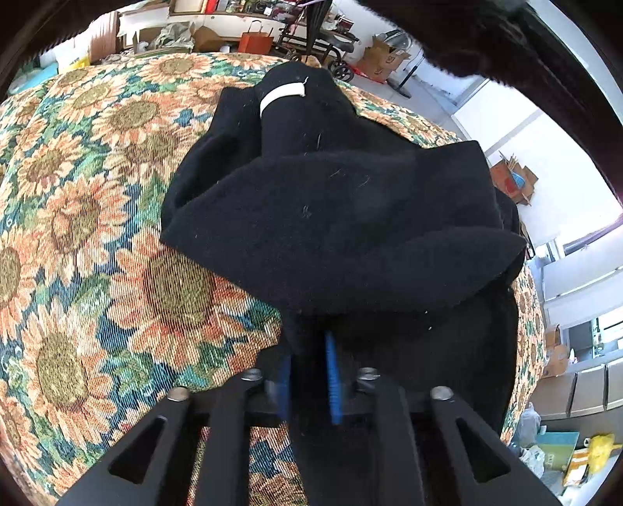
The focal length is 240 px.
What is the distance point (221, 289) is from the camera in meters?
0.176

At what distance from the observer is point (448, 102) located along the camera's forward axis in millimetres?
2741

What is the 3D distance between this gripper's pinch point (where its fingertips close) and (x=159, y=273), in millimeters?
117

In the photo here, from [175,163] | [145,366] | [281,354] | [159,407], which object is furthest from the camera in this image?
[175,163]

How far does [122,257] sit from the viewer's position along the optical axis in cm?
14.3

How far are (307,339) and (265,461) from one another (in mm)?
128

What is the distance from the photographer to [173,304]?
0.154 meters

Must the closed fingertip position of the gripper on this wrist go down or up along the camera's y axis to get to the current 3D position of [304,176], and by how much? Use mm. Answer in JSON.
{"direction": "up", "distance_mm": 77}

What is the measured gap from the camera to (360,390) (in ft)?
0.229

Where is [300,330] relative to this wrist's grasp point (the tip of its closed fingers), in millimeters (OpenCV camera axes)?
(-3, -7, -27)

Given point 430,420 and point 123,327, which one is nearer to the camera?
point 430,420

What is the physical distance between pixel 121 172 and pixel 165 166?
4.4 cm

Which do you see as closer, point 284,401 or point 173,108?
point 284,401

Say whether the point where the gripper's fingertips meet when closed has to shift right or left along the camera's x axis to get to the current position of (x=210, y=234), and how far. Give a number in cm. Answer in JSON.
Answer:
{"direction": "left", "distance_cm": 4.2}

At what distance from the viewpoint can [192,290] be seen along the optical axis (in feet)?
0.538

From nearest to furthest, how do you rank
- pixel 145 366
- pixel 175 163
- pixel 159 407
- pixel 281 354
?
pixel 159 407 < pixel 281 354 < pixel 145 366 < pixel 175 163

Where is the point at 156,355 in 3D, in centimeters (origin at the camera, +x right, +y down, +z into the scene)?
(-10.5, 6.2, 13.6)

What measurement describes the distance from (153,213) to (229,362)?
0.132 m

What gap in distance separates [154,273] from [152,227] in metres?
0.038

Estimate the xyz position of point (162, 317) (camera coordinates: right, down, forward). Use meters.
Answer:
(-0.103, 0.037, 0.147)

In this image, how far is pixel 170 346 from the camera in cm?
14.2

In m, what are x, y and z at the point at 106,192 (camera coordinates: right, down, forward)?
(-0.170, -0.063, 0.143)

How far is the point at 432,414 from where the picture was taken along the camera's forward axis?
0.180 feet

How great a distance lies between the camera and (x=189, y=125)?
0.674 feet

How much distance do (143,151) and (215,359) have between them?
19.9cm

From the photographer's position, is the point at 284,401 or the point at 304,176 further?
the point at 304,176
